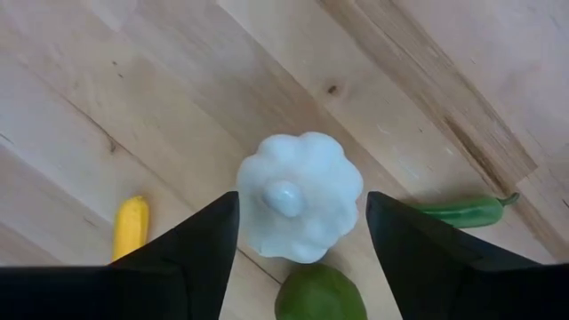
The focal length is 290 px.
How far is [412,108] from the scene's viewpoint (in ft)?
0.476

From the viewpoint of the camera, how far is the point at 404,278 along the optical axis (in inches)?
3.31

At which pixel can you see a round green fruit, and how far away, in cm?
(320, 293), 14.5 cm

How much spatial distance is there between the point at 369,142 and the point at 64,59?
0.159m

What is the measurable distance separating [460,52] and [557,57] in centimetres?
4.6

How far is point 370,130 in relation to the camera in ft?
0.488

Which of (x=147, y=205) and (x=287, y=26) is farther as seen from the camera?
(x=147, y=205)

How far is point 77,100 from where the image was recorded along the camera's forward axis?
0.483 feet

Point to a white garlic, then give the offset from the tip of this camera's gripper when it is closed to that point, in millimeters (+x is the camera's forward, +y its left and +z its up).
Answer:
[300, 196], offset (-3, 4, 4)

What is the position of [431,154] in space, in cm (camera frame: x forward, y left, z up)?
(15.2, -7.9, 0.2)

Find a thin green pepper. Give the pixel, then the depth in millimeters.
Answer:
(461,212), 151 millimeters

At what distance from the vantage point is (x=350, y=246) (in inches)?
6.70

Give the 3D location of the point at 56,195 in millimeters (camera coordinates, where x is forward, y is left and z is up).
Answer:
(164, 130, -22)

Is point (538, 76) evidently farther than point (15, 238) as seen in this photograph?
No

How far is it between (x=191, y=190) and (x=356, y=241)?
3.90 inches

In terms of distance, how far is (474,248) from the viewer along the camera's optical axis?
0.066 metres

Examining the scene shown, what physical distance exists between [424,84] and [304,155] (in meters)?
0.078

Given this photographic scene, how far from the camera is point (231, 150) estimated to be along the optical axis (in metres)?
0.154

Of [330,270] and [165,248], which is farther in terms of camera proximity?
[330,270]

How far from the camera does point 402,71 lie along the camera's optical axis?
0.140m
